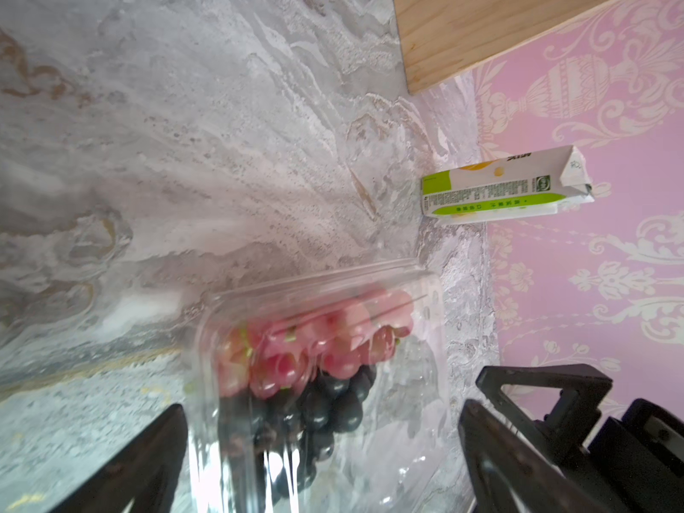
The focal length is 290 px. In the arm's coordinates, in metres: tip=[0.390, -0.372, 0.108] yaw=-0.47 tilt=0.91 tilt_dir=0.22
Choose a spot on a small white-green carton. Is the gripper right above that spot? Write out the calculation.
Small white-green carton: pixel (529, 184)
Going straight down, the gripper lands at: (208, 357)
Offset right in the picture: about 0.239 m
Offset up in the picture: about 0.116 m
Picture right, in the arm's axes = (cos(yaw), sin(yaw)) = (cos(-0.47), sin(-0.47)) = (0.892, -0.453)
Picture up, in the arm's axes = (-sin(yaw), cos(yaw)) = (0.453, 0.892)
Move = offset right * picture right + offset up * picture up = 0.239 * (0.892, -0.453) + 0.116 * (0.453, 0.892) = (0.266, -0.005) m
Goal = tip + move = (0.390, -0.372) + (0.266, -0.005) = (0.656, -0.377) m
Length of the move = sqrt(0.266^2 + (-0.005)^2) = 0.266 m
Lined up (within 0.02 m)? 0.266 >= 0.02, so no
